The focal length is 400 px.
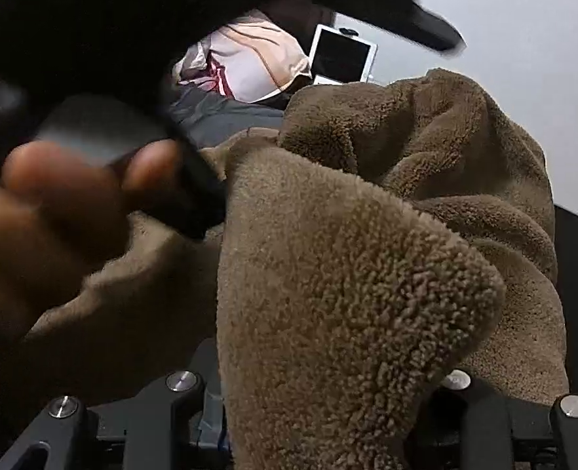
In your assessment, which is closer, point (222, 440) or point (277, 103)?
point (222, 440)

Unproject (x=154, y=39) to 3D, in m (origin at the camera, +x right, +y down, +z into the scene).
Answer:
(-0.038, -0.053, 0.098)

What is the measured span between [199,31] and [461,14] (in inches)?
39.41

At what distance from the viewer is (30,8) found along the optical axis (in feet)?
0.264

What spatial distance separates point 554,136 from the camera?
782 millimetres

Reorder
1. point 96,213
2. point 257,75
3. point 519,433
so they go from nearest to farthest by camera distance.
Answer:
point 519,433, point 96,213, point 257,75

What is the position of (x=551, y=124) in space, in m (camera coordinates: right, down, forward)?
(0.615, -0.250, 0.778)

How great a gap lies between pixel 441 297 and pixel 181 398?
55 millimetres

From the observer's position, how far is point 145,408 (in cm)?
7.3

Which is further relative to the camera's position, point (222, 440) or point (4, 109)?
point (4, 109)

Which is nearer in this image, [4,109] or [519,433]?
[519,433]

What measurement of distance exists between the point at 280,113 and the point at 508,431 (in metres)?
0.488

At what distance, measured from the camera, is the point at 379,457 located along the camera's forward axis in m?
0.068

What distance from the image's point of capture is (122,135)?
0.102m

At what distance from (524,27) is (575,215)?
0.611m

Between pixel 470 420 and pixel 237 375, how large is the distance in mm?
47

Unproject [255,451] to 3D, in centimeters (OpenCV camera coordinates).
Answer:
(-0.7, 4.3, 7.2)

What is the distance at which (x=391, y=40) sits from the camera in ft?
3.316

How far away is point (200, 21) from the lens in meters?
0.098

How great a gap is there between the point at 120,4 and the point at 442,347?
111 millimetres

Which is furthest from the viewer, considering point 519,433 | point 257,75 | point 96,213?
point 257,75

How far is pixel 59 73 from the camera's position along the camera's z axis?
0.095 m

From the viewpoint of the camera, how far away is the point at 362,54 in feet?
2.938
